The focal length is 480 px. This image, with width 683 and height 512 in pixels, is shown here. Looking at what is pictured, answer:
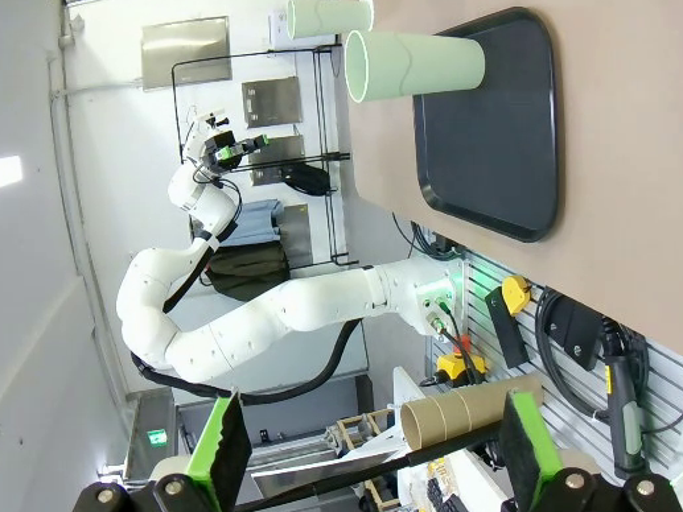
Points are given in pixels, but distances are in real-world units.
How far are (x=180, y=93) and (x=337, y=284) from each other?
3.70 m

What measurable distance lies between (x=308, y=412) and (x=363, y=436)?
158.8 cm

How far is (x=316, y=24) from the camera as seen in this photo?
2.804 feet

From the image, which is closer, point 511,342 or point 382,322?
point 511,342

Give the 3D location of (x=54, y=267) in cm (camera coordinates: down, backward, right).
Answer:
(7.0, -342.8, -233.7)

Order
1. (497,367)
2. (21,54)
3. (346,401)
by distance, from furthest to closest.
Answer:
(346,401) > (21,54) > (497,367)

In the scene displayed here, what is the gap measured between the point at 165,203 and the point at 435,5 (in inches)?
157.09

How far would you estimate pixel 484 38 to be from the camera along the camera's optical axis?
0.53m

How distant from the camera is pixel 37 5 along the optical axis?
304.1 centimetres

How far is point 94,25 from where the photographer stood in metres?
3.72

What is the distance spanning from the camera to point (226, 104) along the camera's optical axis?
4132 mm

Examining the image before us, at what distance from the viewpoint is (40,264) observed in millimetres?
3148

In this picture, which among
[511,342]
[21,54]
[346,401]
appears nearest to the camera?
[511,342]

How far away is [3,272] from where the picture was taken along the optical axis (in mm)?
2504

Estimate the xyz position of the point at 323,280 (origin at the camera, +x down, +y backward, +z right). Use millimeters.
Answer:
(49, -973, -38)

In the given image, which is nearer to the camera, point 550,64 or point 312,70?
point 550,64

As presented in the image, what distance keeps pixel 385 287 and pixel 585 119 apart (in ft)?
2.15

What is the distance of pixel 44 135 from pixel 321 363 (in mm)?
3376

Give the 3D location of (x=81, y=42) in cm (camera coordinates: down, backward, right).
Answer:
(-201.1, -373.2, -245.2)

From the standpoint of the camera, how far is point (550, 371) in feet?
2.37

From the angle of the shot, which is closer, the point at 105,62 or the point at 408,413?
the point at 408,413

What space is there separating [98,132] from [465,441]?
4305mm

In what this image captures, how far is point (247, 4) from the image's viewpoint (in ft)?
13.01
